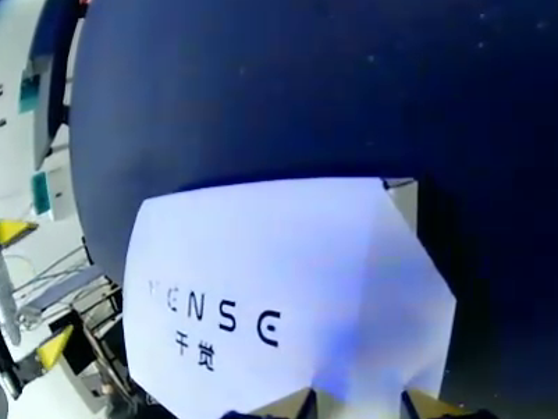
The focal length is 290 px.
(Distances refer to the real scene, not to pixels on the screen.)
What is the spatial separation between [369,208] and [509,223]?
68 millimetres

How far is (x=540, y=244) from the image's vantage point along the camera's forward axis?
0.300 feet

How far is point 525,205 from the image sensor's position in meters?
0.095

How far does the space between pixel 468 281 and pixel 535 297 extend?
3.7 centimetres

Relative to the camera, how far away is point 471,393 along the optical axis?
12.1 cm

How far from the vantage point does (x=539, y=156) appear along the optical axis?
0.088 meters

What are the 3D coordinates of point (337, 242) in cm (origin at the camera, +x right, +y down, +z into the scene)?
(2.3, 1.3, 11.1)

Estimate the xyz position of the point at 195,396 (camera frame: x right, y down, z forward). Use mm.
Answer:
(-62, 115, 158)

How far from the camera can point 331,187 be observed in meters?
0.116

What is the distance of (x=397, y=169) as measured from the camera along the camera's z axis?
5.22 inches

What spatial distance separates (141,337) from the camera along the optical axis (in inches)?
8.58

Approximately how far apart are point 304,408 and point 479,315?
0.332 feet

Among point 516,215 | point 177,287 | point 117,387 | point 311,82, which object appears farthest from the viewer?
point 117,387

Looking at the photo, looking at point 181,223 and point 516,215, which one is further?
point 181,223

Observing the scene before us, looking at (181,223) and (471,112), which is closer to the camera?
(471,112)

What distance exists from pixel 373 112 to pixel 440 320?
10.5 cm

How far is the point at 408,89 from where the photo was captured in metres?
0.121

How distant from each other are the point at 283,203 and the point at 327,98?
65mm

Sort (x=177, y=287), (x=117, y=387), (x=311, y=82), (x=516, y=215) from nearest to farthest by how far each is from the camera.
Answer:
(x=516, y=215), (x=311, y=82), (x=177, y=287), (x=117, y=387)

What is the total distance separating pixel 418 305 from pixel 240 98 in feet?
0.542

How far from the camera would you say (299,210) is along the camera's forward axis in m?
0.124

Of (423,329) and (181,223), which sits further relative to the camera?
(181,223)

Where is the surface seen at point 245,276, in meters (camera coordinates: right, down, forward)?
(-0.017, 0.032, 0.140)
